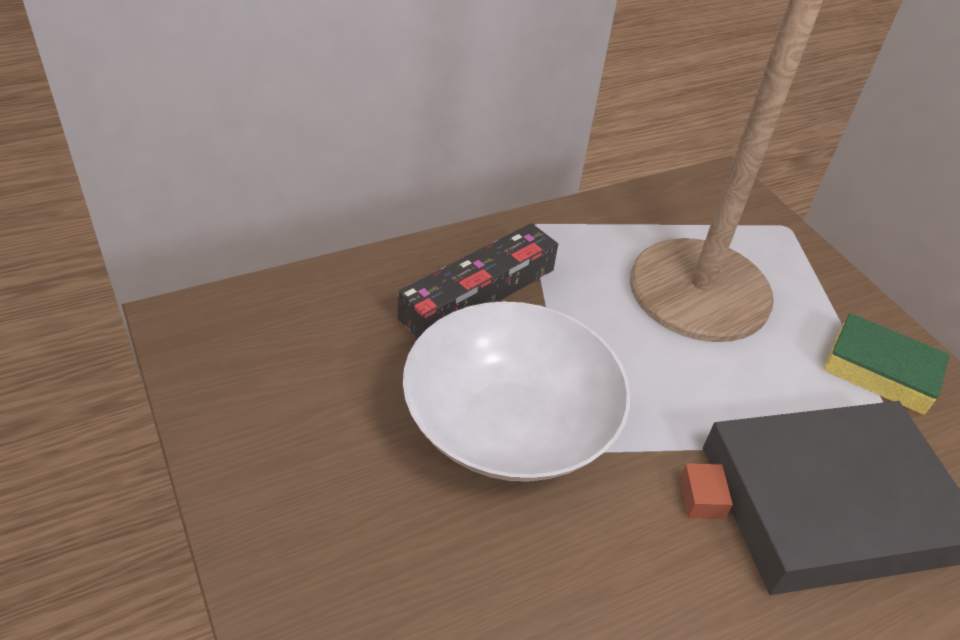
Q1. Give me the range from the camera to the block at pixel (705, 491). Round it. Reply in plain English.
A1. Measured from the camera, the block at pixel (705, 491) is 68cm away.

Q2. I need to know if the bowl at pixel (516, 390) is closer than 200cm to the camera. Write 1 for yes and 0 for no.
A2. 1

Q3. Distance, the surface at (479, 69) to the block at pixel (705, 491)? Round it. Reply in plain English.
A3. The 3D distance between the surface at (479, 69) and the block at pixel (705, 491) comes to 72cm.

Q4. How far from the camera would you say the box at pixel (478, 278) is? Round it. Reply in plain English.
A4. Seen from the camera, the box at pixel (478, 278) lies at a depth of 81cm.

Q5. How far is the surface at (671, 265) from where the picture was taken? Round it. Reply in plain English.
A5. The surface at (671, 265) sits 88cm from the camera.

Q6. How far away does the surface at (570, 370) sit from the point where this was shot? Round it. Reply in plain English.
A6. The distance between the lens and the surface at (570, 370) is 76cm.

